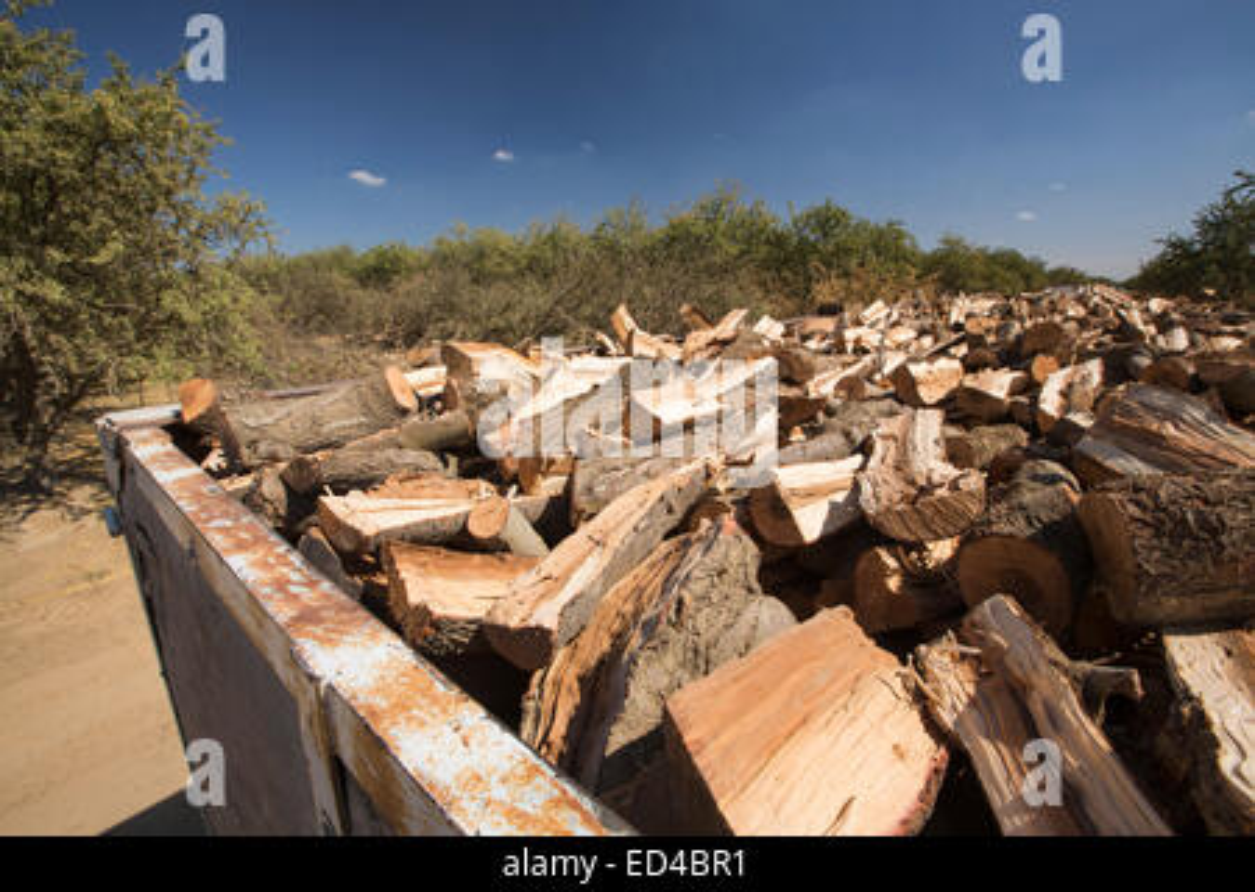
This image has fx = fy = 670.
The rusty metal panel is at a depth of 4.2 feet.
